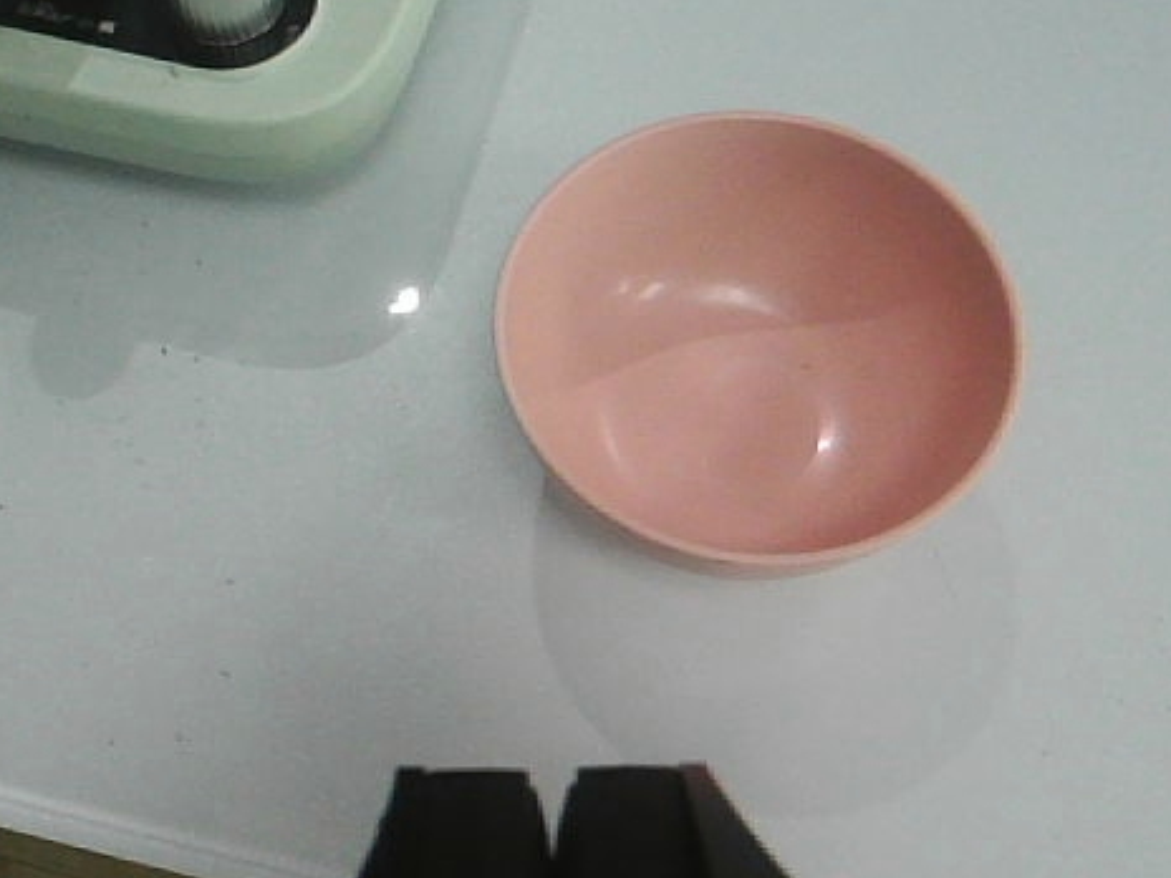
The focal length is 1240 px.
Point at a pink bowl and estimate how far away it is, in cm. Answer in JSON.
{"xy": [758, 336], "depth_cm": 37.1}
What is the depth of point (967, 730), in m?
0.34
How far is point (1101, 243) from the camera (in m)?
0.40
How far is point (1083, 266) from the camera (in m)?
0.40
